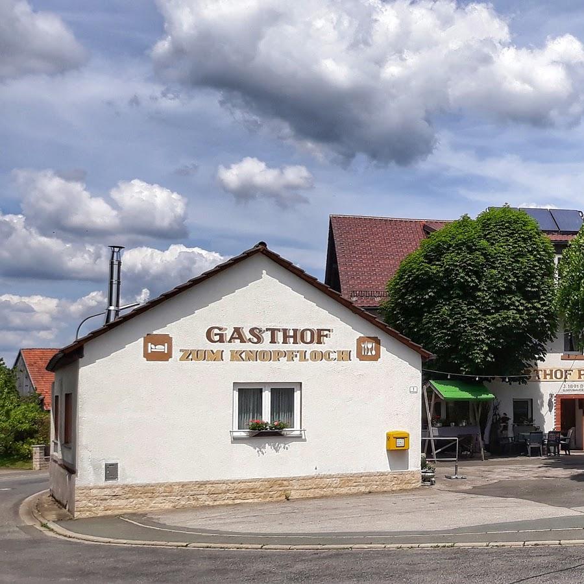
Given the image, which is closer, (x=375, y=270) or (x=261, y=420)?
(x=261, y=420)

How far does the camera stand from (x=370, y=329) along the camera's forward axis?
19.1m

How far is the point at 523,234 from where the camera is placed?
3036 centimetres

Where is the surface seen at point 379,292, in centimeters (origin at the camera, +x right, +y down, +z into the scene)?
(373, 1, 3575)

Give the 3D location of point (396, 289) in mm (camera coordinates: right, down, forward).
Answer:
(3936, -85, 31422)

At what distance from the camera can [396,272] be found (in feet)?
105

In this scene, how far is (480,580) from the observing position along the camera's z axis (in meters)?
9.97

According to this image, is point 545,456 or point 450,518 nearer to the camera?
point 450,518

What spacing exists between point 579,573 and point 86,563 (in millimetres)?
6729

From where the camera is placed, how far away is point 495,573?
1034cm

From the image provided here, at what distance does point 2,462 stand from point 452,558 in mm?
30007

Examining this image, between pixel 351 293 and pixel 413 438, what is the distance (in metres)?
16.6

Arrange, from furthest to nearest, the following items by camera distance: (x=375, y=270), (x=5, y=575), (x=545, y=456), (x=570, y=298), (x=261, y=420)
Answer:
1. (x=375, y=270)
2. (x=545, y=456)
3. (x=570, y=298)
4. (x=261, y=420)
5. (x=5, y=575)

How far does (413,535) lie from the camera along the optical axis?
13383 mm

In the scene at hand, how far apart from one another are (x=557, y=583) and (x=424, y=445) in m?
19.4

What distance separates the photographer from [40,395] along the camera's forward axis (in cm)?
4381

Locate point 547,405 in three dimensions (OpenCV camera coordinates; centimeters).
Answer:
(992, 442, 3250)

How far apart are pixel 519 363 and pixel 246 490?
15.6 meters

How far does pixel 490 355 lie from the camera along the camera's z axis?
2933cm

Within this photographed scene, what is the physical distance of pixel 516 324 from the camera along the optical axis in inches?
1152

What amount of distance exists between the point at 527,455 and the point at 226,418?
52.1ft

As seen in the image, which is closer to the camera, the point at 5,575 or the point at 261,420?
the point at 5,575

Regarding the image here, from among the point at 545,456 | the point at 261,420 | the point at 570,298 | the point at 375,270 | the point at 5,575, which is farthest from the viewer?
the point at 375,270
